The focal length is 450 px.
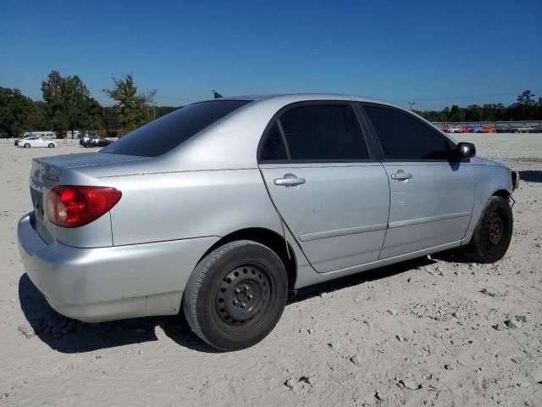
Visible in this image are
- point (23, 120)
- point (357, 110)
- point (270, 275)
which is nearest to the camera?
point (270, 275)

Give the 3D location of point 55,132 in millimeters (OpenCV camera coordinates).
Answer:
(-35527, -11656, 73688)

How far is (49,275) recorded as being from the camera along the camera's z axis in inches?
95.3

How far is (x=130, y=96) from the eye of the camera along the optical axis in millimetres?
32375

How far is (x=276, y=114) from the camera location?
3098 mm

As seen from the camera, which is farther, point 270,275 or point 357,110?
point 357,110

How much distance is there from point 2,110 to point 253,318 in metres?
84.9

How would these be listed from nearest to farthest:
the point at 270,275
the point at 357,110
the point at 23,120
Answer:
the point at 270,275 → the point at 357,110 → the point at 23,120

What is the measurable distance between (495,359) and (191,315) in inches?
74.6

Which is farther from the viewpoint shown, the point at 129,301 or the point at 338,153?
the point at 338,153

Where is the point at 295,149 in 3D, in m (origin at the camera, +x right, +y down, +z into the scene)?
(0.17, -0.37, 3.11)

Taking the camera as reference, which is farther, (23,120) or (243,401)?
(23,120)

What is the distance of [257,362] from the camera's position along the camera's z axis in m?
2.77

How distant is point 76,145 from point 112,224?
54.6 m

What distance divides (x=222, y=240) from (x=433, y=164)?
2120 mm

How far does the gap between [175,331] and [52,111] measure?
83.3 metres

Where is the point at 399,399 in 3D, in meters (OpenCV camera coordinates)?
(0.68, 1.04, 2.38)

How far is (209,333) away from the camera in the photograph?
2.72m

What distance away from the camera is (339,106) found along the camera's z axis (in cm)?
351

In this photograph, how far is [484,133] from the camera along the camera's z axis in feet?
221

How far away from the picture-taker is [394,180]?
3.52 m

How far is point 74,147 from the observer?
42344 mm

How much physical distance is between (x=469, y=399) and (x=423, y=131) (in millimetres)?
2370
